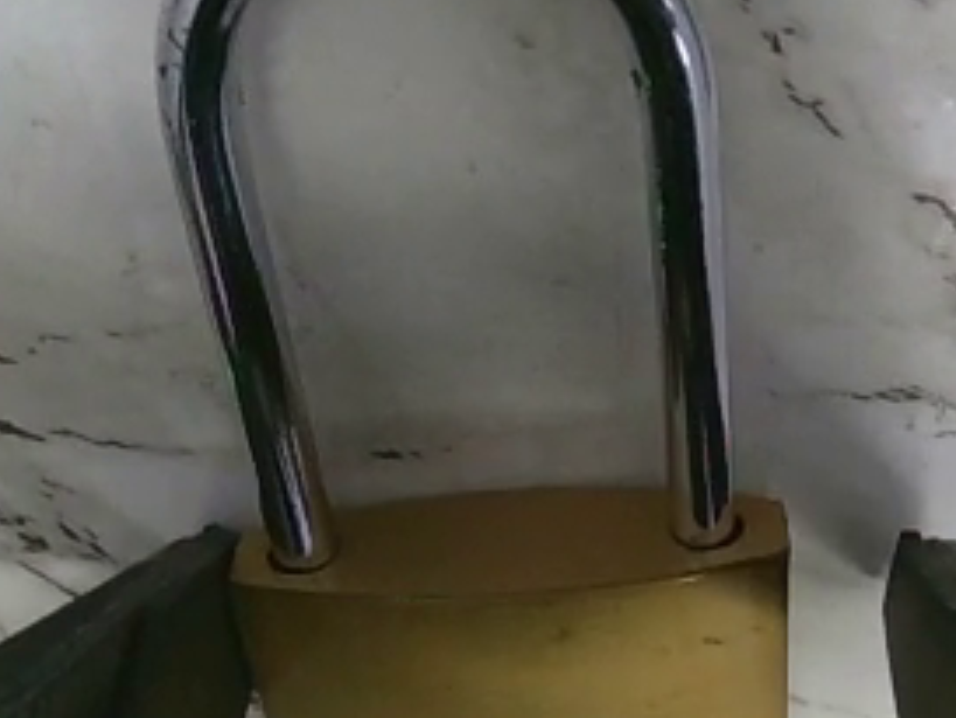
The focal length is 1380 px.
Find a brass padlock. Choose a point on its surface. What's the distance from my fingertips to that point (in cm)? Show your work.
Where the fingertips would meet: pixel (569, 569), depth ≈ 14.9 cm
Brass padlock: pixel (523, 684), depth ≈ 14.1 cm
Forward = object depth − fingertip depth = 14.1 − 14.9 = -0.8 cm
Right of the fingertips ≈ -0.4 cm
Down from the fingertips ≈ 1.1 cm
Straight-line distance = √(forward² + right² + down²) = √((-0.8)² + (-0.4)² + 1.1²) = 1.4 cm
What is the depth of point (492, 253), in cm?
13.0
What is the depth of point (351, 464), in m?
0.144
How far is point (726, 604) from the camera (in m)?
0.138
